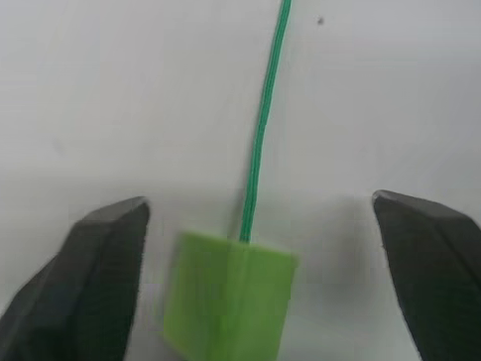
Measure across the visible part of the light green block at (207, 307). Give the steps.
Real span ≈ 3.0 cm
Edge pixels: (166, 298), (283, 324)
Apparent span = √((283 − 166)² + (324 − 298)²) = 120 px
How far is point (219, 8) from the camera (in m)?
0.116
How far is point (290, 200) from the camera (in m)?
0.106
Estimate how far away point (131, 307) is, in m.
0.081
